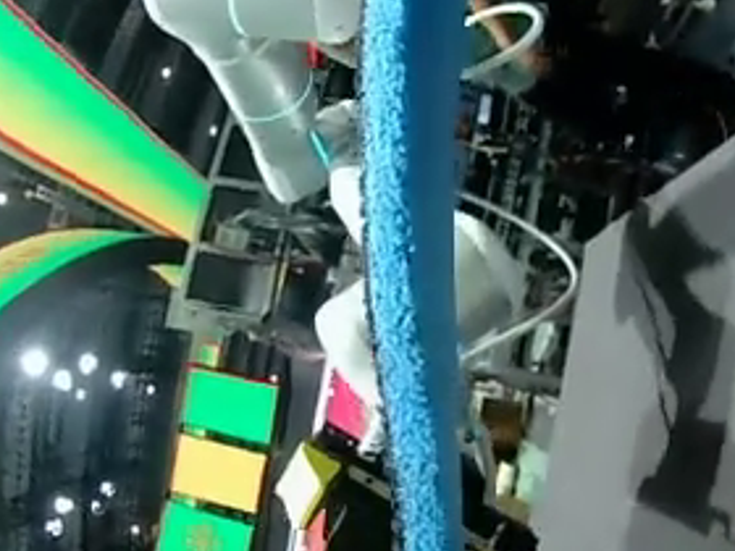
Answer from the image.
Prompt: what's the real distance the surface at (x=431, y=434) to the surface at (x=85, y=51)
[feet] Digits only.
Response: 21

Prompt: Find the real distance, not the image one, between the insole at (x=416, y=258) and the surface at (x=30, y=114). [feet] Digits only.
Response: 17

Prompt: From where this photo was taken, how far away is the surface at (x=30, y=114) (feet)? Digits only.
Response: 13

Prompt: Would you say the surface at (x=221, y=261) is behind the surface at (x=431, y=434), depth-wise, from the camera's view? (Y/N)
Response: Y.

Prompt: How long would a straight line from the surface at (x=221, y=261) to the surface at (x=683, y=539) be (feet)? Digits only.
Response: 7

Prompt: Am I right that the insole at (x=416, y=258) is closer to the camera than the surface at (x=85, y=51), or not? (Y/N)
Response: Y.

